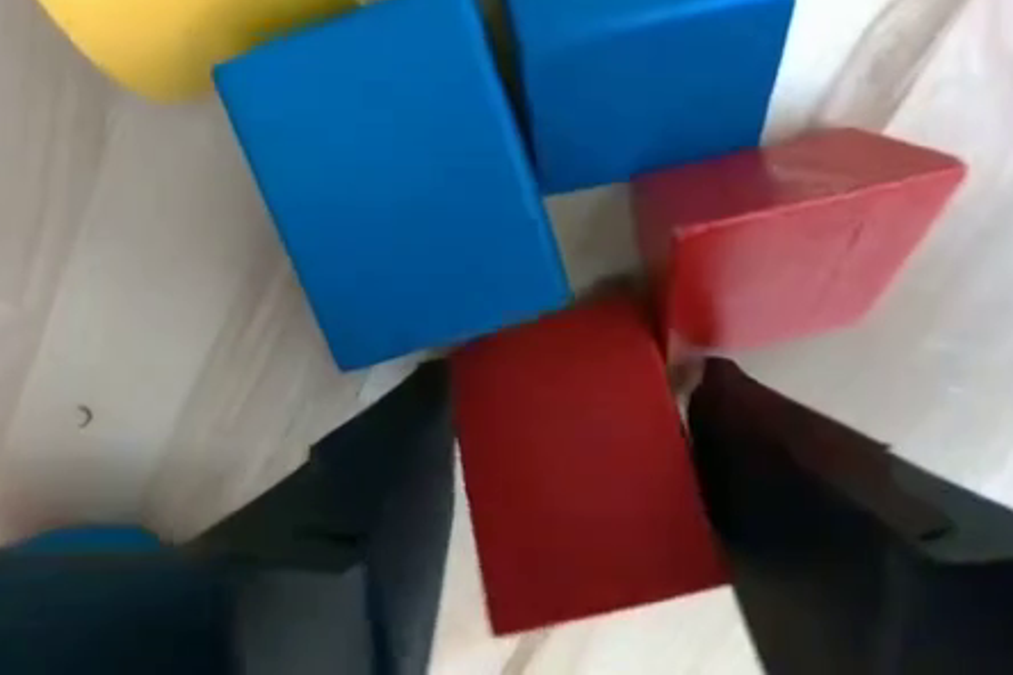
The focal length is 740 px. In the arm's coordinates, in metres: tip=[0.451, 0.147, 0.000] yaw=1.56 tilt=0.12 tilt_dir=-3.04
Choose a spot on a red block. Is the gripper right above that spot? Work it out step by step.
Red block: at (596, 539)
Going straight down, the gripper lands at: (572, 393)
Gap right in the image ~ 0.001 m
Gap up in the image ~ -0.007 m
Image right, in the arm's axes = (cos(yaw), sin(yaw)) = (cos(1.56), sin(1.56)) = (0.011, 1.000)
Image up, in the arm's axes = (-sin(yaw), cos(yaw)) = (-1.000, 0.011)
Move = gap right * image right + gap up * image up = 0.001 * (0.011, 1.000) + (-0.007) * (-1.000, 0.011) = (0.007, 0.001) m
New position = tip + move = (0.451, 0.147) + (0.007, 0.001) = (0.458, 0.148) m
Length of the move = sqrt(0.007**2 + 0.001**2) = 0.007 m
Lined up (within 0.02 m)? 0.007 < 0.02, so yes
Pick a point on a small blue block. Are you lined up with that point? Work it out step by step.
Small blue block: at (368, 106)
Going straight down, the gripper lands at: (572, 393)
Gap right in the image ~ -0.023 m
Gap up in the image ~ 0.042 m
Image right, in the arm's axes = (cos(yaw), sin(yaw)) = (cos(1.56), sin(1.56)) = (0.011, 1.000)
Image up, in the arm's axes = (-sin(yaw), cos(yaw)) = (-1.000, 0.011)
Move = gap right * image right + gap up * image up = -0.023 * (0.011, 1.000) + 0.042 * (-1.000, 0.011) = (-0.042, -0.023) m
New position = tip + move = (0.451, 0.147) + (-0.042, -0.023) = (0.409, 0.124) m
Length of the move = sqrt((-0.042)**2 + (-0.023)**2) = 0.048 m
Lined up (within 0.02 m)? 0.048 >= 0.02, so no
